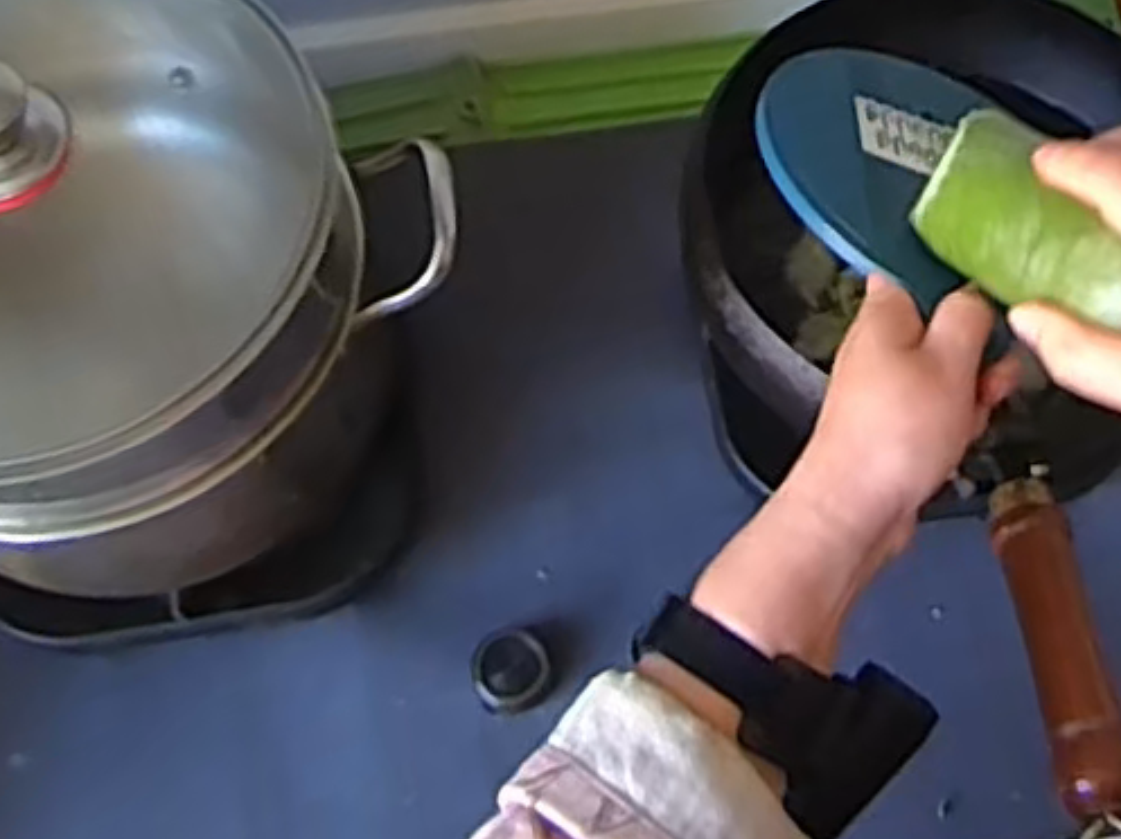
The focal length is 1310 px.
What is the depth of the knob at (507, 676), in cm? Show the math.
Endpoints: (512, 627), (512, 715)
Physical span: about 4.7 cm
Apparent span = 715 - 627 = 88 px
Depth = focal length * physical span / apparent span = 1310 * 4.7 / 88 = 70.0 cm
